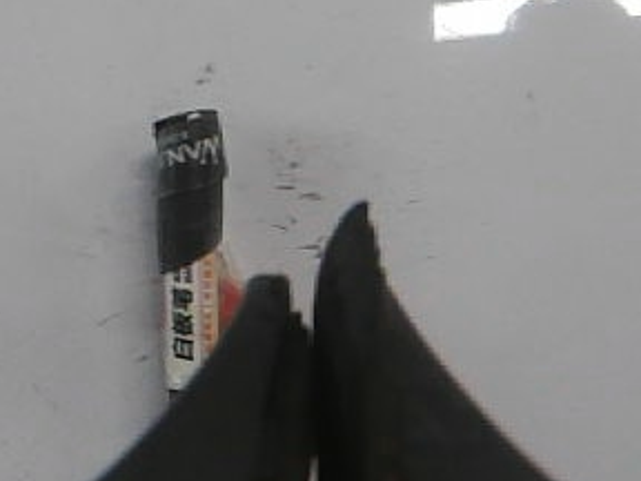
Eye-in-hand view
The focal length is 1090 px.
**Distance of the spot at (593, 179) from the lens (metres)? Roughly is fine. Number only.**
0.34

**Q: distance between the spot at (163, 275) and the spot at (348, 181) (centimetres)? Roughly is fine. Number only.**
6

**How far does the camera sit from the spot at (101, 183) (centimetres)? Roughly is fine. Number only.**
35

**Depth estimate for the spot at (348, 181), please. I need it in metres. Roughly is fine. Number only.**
0.34

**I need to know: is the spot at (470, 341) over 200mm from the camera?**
Yes.

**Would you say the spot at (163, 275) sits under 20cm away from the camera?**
No.

